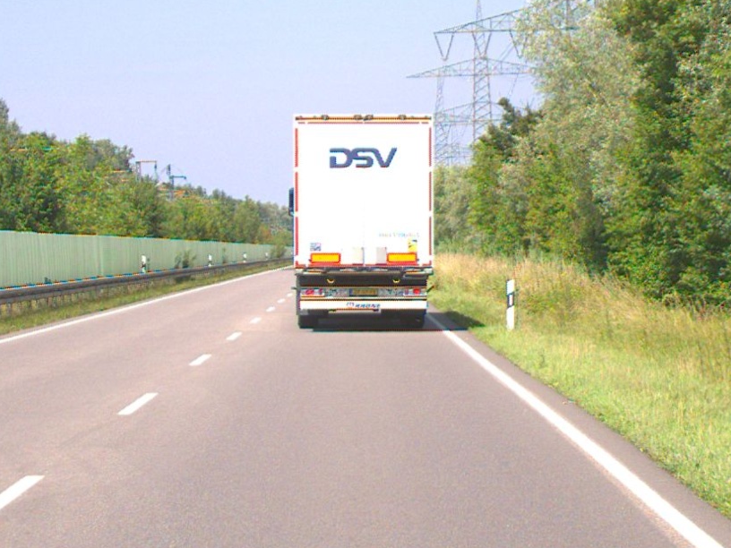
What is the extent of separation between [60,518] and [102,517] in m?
0.24

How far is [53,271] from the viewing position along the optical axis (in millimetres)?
69163

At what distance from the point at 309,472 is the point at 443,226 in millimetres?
35382

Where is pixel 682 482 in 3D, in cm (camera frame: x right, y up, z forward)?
(199, -130, 1926)

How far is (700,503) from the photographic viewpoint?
17545mm

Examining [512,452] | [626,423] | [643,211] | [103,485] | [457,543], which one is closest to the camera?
[457,543]

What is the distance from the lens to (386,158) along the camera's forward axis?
181 feet

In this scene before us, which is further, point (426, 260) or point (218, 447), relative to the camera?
point (426, 260)

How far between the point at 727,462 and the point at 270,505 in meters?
3.48

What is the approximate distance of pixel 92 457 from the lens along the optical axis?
2188 cm

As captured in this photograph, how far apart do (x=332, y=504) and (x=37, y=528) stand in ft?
7.00

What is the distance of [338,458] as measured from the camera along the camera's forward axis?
21.6 m

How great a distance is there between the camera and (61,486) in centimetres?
1916

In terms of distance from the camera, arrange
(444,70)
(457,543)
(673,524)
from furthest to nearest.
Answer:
(444,70), (673,524), (457,543)

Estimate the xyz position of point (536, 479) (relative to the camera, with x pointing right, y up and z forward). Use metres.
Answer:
(1.08, -1.30, 19.49)

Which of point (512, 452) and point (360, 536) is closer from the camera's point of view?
point (360, 536)

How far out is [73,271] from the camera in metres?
73.2

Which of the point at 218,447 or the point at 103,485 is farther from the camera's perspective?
the point at 218,447

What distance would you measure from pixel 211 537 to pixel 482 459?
5805mm

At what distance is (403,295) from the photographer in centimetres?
5541

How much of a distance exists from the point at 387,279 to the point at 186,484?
3639 centimetres

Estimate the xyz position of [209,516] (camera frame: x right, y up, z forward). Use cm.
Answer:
(-87, -133, 1698)

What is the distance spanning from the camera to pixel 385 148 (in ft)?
181
